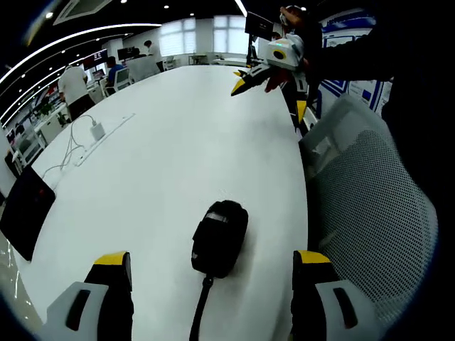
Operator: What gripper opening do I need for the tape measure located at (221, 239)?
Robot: 4.5 cm
